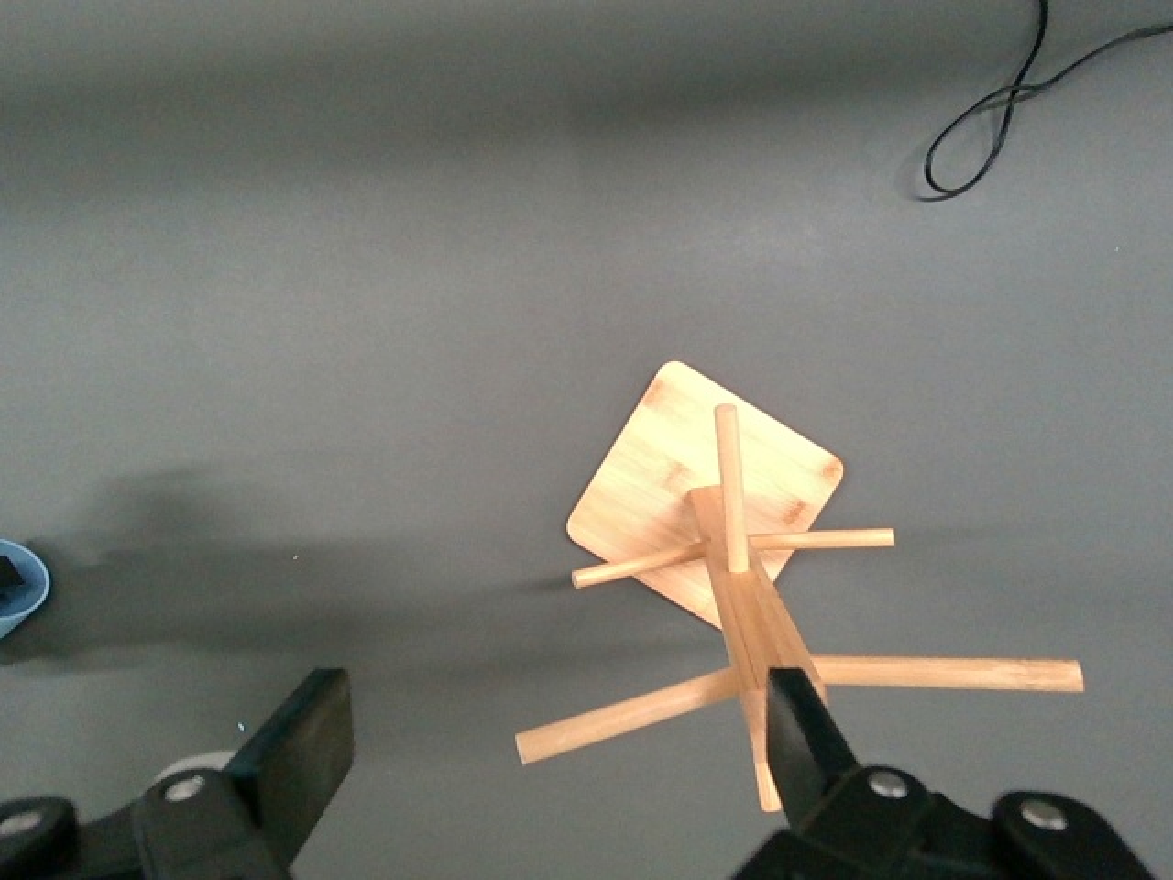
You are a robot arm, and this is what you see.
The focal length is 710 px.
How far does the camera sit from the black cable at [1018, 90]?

51.4cm

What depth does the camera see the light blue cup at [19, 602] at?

57.4cm

